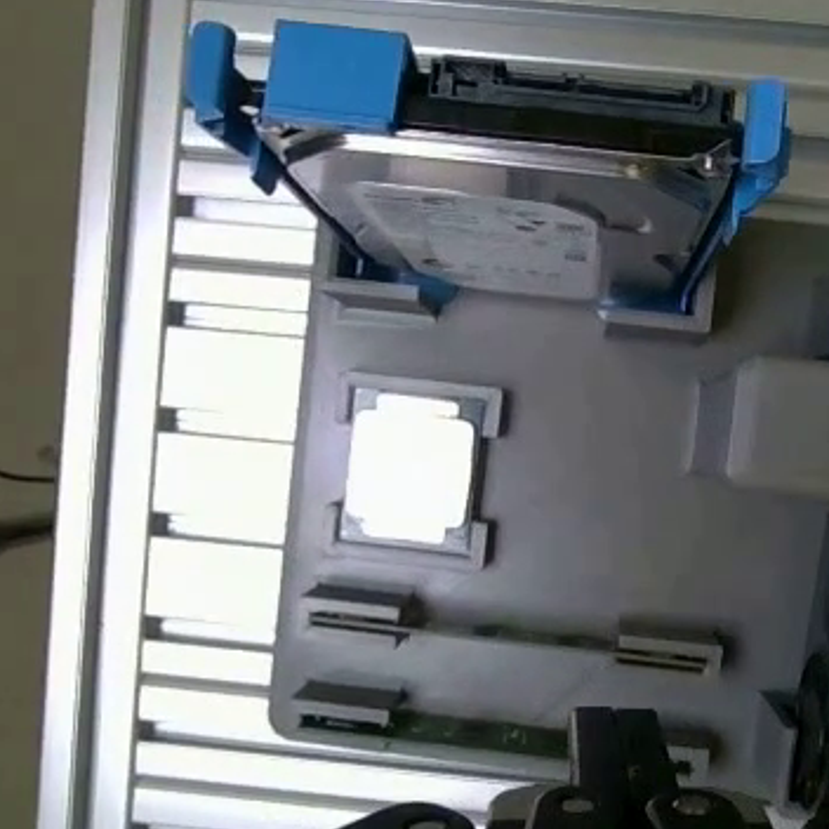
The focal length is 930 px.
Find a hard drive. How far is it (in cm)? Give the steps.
Location: (483, 177)
Opposite edges: (239, 149), (746, 213)
Span in pixels = √((746 - 239)² + (213 - 149)²) = 511 px
Actual span ≈ 11.2 cm
Distance from the camera = focal length · actual span / span in pixels = 930 · 11.2 / 511 = 20.4 cm
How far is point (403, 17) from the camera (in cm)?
34.0
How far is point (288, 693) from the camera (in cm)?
34.3
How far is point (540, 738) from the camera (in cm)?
33.5
